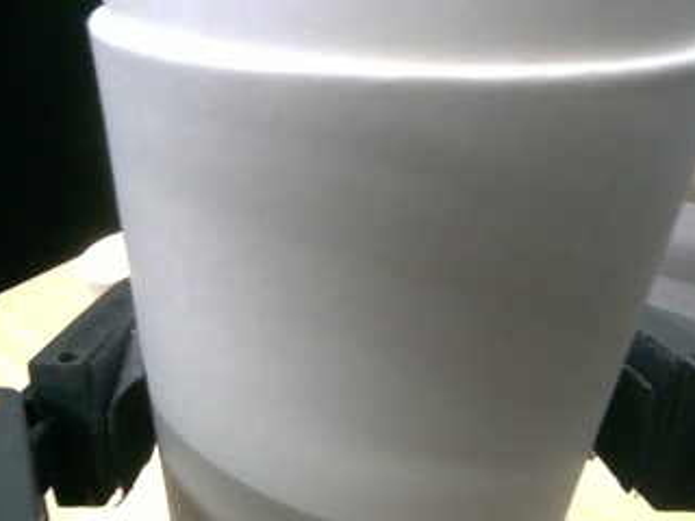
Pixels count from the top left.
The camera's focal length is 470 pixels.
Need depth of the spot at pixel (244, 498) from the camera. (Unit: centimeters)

5.9 centimeters

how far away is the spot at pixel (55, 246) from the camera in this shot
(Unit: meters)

0.775 meters

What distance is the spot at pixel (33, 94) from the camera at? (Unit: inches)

27.3 inches

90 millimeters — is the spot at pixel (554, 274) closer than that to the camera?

Yes

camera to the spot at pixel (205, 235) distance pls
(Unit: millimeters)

45 millimeters

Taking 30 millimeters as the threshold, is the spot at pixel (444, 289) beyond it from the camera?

Yes

